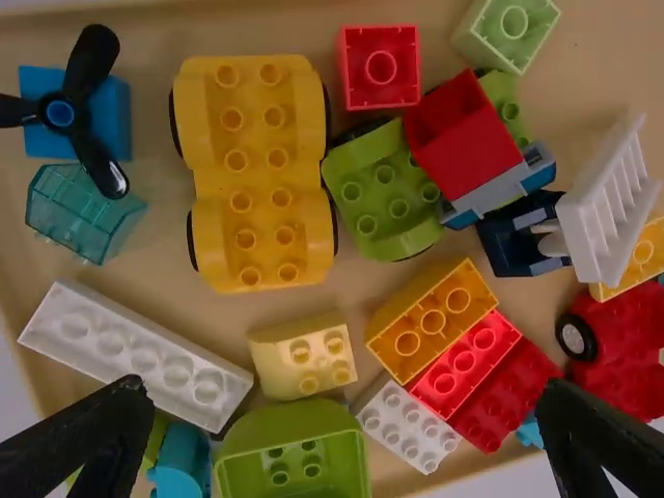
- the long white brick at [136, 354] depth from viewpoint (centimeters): 18
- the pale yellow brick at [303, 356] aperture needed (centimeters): 5
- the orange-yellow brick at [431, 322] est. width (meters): 0.04
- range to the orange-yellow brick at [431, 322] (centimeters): 20
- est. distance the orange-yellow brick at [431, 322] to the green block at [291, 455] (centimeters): 10
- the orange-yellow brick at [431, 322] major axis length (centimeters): 7
